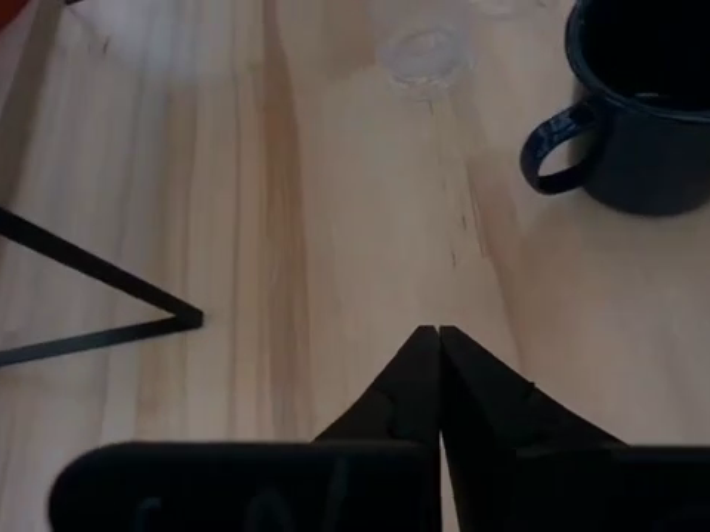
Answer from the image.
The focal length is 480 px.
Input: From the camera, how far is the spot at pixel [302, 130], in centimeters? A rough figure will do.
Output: Roughly 35 centimeters
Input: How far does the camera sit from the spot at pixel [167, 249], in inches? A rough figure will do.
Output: Roughly 14 inches
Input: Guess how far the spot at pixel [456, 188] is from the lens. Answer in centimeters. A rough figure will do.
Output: Roughly 29 centimeters
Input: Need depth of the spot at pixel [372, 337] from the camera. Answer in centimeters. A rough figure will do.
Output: Roughly 27 centimeters
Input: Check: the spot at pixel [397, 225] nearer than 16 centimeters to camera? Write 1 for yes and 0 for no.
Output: 0
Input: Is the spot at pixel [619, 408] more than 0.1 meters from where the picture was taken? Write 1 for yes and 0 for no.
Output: 1
